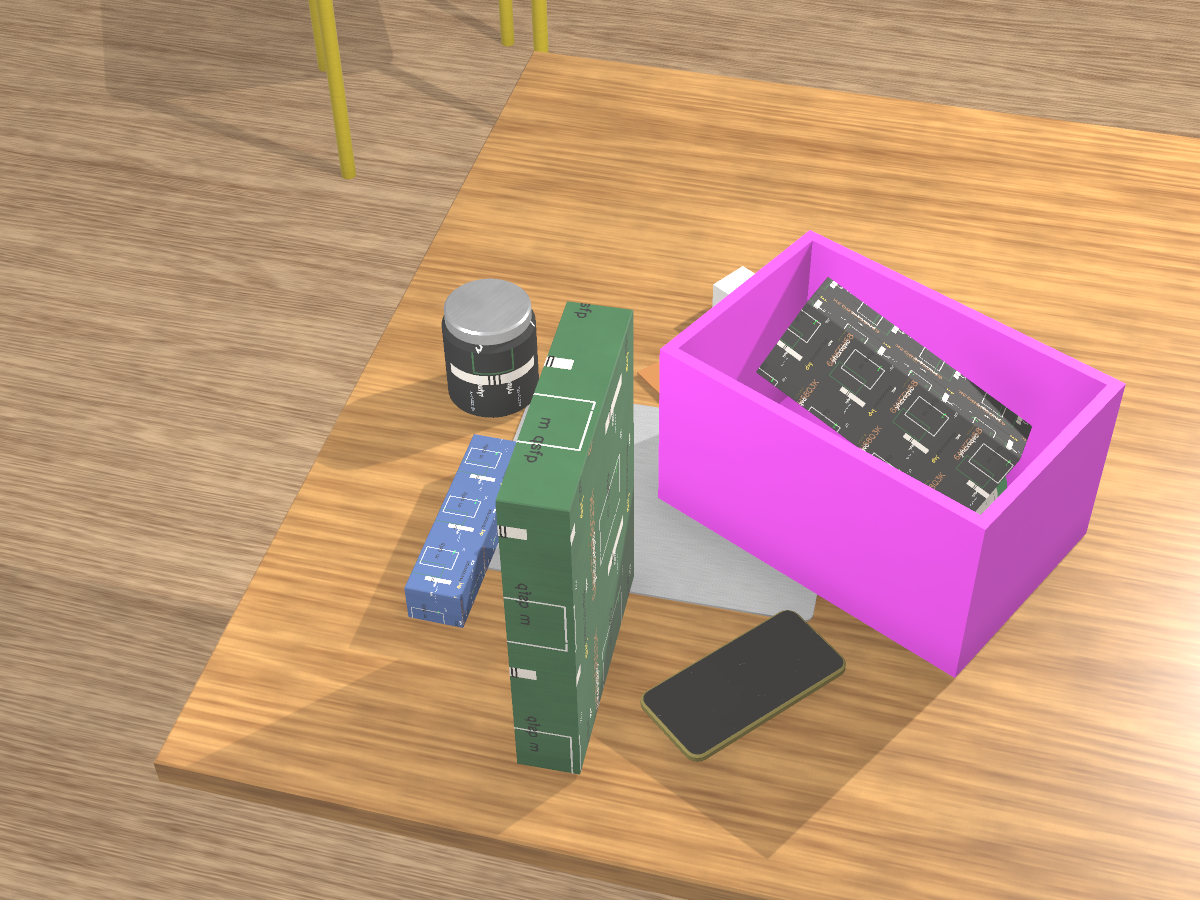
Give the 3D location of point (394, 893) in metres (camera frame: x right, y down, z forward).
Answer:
(-0.261, 0.563, 2.233)

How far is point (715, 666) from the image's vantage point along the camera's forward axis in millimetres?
1370

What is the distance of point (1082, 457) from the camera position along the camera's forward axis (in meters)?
1.36

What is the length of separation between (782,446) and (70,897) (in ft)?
4.36

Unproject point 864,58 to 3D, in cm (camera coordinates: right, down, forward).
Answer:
(53.9, -79.8, 358.8)

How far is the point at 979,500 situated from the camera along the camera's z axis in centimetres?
136.7

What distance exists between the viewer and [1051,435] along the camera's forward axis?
4.673ft

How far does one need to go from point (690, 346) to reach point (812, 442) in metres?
0.14

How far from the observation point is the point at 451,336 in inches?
60.43

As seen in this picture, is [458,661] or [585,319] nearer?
[585,319]

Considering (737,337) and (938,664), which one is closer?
(938,664)

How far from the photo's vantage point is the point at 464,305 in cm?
153.8

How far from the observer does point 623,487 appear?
1.32m

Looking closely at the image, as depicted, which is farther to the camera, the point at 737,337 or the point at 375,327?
the point at 375,327

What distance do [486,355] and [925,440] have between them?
1.289 ft

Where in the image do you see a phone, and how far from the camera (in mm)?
(742, 685), 1357 mm

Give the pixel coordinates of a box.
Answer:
[569,534]

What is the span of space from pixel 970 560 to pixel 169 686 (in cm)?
150.2

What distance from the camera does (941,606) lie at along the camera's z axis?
4.367 feet
